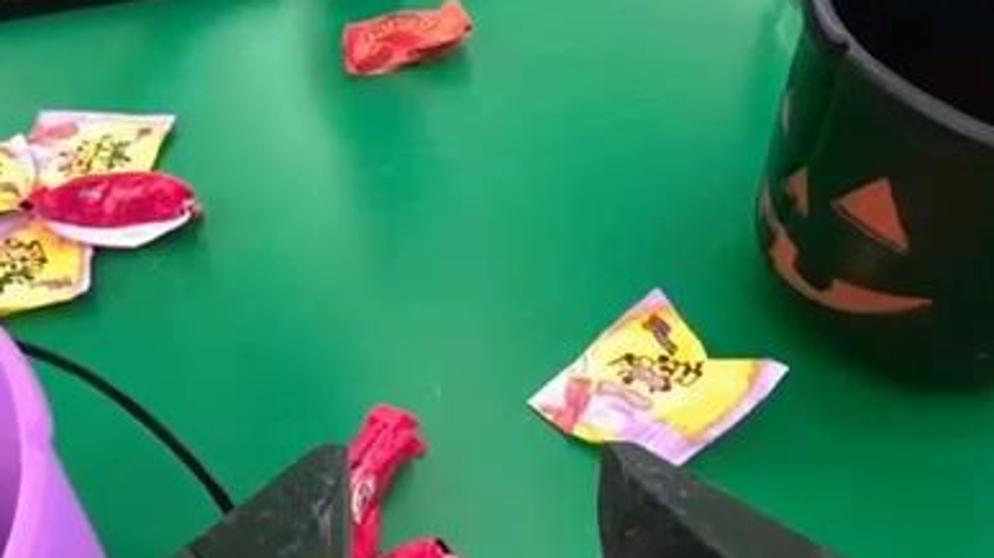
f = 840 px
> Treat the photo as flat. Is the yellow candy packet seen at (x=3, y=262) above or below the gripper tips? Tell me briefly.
The yellow candy packet seen at (x=3, y=262) appears above the gripper tips in the photo.
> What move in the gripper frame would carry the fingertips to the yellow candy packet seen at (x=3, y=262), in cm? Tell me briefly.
It's 20cm to the left, 5cm down and 30cm forward.
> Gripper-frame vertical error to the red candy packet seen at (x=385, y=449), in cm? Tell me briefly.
Move 10cm down.
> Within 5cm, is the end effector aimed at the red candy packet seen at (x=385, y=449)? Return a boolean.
false
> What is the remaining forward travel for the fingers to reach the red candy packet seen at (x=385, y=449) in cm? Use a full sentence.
In the gripper's forward direction, the gap from the tips to the red candy packet seen at (x=385, y=449) measures 20cm.
